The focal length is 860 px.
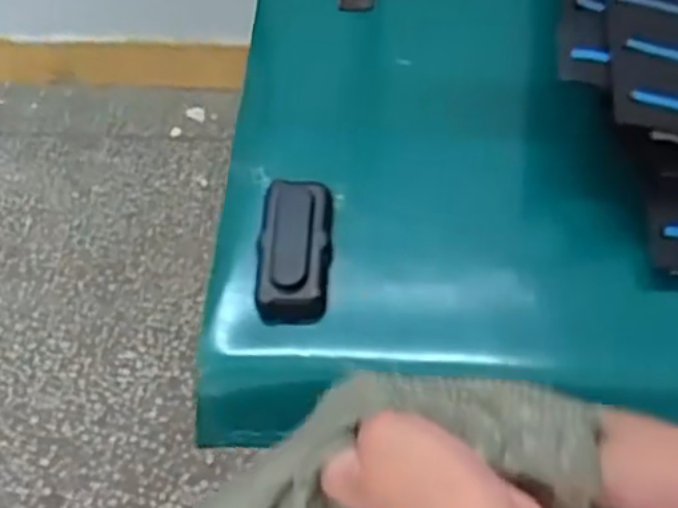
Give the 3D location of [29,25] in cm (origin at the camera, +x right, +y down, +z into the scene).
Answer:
(-58.4, -43.1, 158.9)

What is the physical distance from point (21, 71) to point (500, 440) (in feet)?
4.972

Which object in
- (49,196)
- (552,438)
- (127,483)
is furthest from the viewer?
(49,196)

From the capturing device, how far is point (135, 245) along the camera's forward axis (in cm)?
147.6

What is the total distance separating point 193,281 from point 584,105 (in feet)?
3.072

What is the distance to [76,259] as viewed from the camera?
4.823ft

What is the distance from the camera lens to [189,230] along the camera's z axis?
1.487 metres

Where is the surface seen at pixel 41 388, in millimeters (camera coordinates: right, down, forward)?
(-478, 217, 1352)

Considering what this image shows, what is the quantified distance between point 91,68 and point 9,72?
0.547 feet

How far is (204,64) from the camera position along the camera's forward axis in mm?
1608

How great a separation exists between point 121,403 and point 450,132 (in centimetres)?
86.2

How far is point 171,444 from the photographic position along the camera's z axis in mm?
1305

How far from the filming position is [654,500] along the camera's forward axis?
366 mm

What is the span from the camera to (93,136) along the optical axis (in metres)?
1.597

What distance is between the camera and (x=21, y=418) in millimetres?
1329

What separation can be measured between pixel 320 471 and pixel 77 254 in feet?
3.940

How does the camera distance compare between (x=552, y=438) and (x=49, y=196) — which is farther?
(x=49, y=196)

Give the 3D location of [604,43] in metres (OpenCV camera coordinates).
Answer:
(0.176, -0.141, 0.581)

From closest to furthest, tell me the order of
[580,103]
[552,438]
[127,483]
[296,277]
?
[552,438], [296,277], [580,103], [127,483]

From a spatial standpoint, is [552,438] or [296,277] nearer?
[552,438]

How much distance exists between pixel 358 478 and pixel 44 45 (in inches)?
57.32

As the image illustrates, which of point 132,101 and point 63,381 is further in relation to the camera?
point 132,101

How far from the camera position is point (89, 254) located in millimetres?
1470
